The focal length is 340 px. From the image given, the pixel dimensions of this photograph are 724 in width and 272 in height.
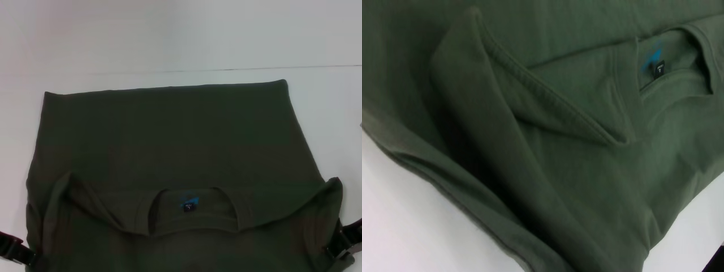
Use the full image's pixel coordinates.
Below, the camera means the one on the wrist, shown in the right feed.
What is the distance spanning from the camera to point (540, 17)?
0.831 feet

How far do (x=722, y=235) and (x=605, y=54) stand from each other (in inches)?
9.89

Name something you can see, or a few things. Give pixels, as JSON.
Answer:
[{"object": "shirt", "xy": [560, 169]}]

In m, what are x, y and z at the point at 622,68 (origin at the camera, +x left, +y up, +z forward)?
(-0.073, 0.061, 0.302)

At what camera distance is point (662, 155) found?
0.33 m

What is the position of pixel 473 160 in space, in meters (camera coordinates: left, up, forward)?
(0.039, -0.014, 0.207)

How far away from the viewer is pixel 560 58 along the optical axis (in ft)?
0.86

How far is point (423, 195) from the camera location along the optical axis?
18.4 centimetres

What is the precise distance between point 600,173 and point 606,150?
0.02 metres

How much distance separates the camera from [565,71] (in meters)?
0.26

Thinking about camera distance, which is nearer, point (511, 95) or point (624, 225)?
point (511, 95)

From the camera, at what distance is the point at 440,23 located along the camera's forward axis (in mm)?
204

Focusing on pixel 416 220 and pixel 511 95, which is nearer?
pixel 416 220

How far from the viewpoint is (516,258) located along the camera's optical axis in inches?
8.34

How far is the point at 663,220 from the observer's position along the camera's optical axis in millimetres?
310

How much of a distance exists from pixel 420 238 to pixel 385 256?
0.058 feet

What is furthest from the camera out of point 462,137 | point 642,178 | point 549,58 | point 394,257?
point 642,178

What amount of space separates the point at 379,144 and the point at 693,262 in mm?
312
